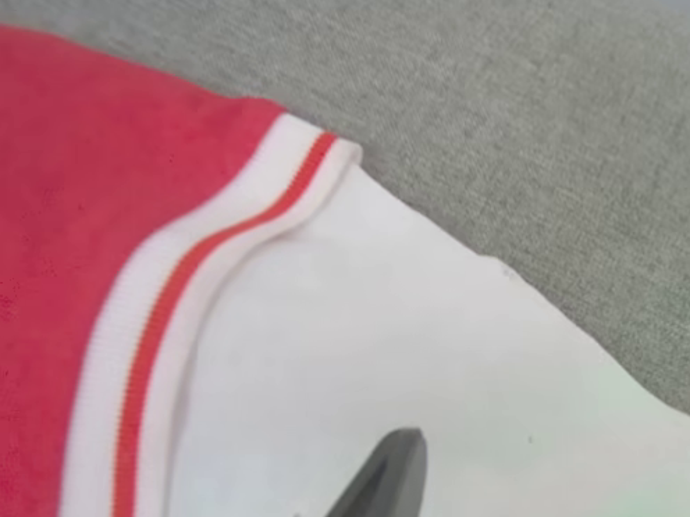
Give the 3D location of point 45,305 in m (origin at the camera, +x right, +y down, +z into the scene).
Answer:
(-0.064, 0.011, 0.176)

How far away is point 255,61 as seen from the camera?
0.660 feet

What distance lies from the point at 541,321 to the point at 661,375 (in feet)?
0.12

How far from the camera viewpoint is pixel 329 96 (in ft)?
0.64

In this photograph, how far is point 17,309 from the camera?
176mm

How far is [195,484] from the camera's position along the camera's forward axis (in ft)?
0.52

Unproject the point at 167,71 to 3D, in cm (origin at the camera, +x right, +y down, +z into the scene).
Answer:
(-4.3, -4.7, 20.1)

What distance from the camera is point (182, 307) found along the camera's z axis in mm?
169

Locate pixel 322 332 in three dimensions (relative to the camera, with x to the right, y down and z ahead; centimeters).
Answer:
(-0.5, 1.8, 16.7)

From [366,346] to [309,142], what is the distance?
5.3cm

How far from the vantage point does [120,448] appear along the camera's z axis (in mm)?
161

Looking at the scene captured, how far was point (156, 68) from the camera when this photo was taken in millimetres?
202

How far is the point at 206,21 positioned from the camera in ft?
0.68

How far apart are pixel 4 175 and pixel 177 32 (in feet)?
0.18

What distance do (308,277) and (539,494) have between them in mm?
73

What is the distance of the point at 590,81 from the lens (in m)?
0.19

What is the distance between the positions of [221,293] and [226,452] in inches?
1.41

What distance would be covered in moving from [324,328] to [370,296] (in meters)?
0.01
